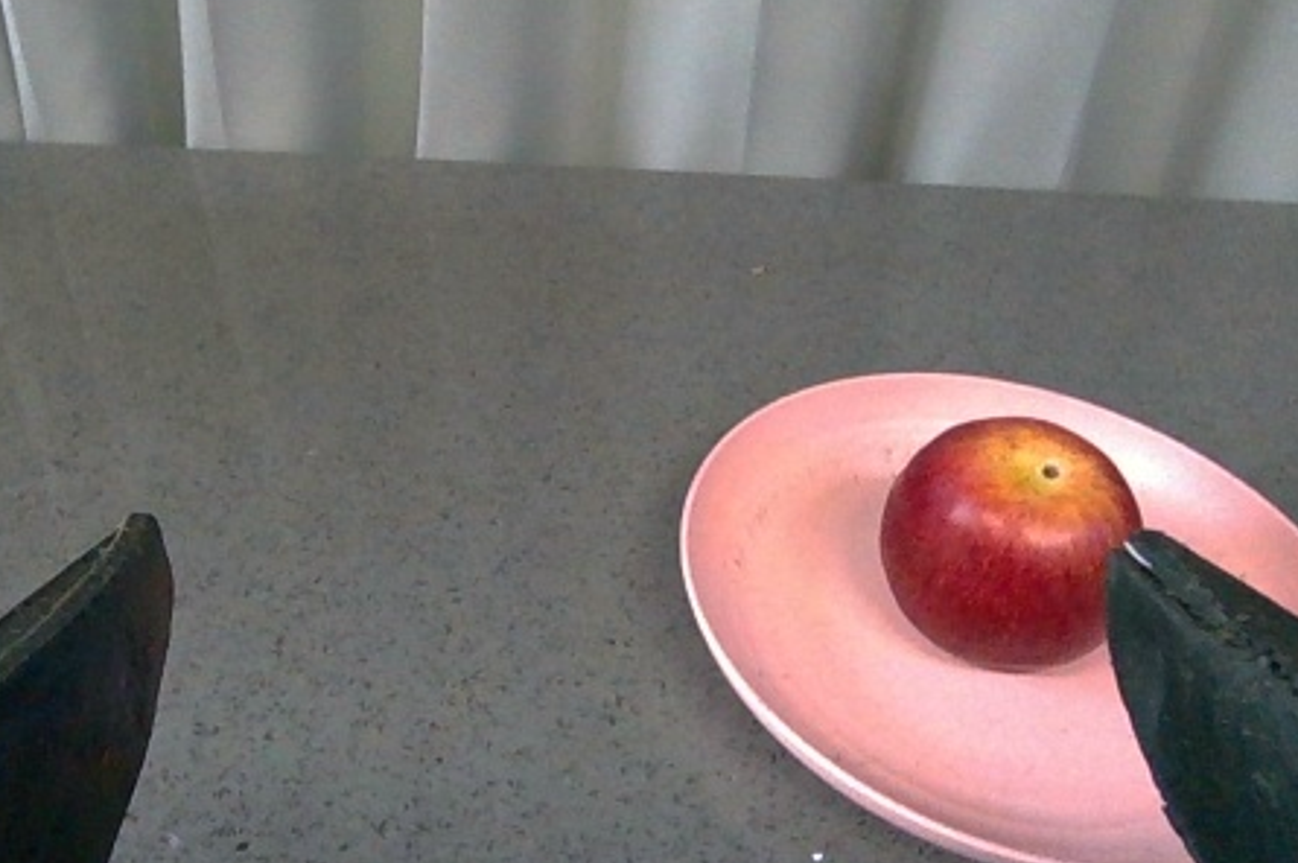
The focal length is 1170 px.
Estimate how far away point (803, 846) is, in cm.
33.6
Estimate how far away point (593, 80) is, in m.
0.728
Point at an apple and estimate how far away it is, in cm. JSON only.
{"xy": [1004, 520], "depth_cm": 35.5}
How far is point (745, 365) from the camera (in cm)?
54.7
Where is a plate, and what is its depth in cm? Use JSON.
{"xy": [1010, 776], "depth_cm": 35.2}
